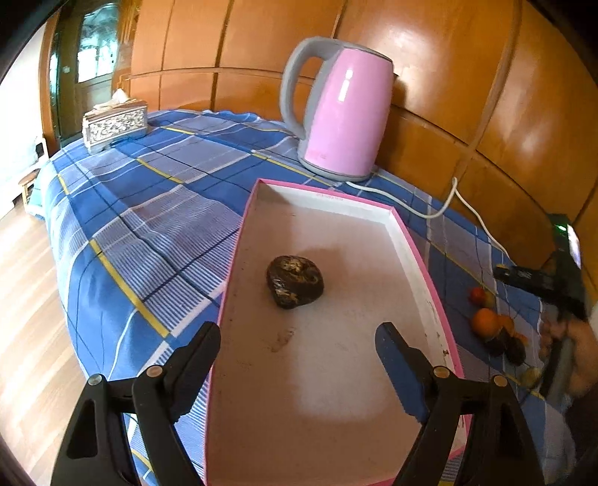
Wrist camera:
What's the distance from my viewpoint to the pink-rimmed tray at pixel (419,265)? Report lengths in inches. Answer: 8.8
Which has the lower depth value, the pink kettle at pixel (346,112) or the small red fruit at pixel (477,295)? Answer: small red fruit
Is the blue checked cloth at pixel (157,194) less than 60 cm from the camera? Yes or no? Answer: Yes
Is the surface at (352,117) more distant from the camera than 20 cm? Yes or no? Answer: Yes
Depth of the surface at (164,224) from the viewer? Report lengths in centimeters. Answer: 22.6
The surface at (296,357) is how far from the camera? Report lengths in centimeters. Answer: 15.8
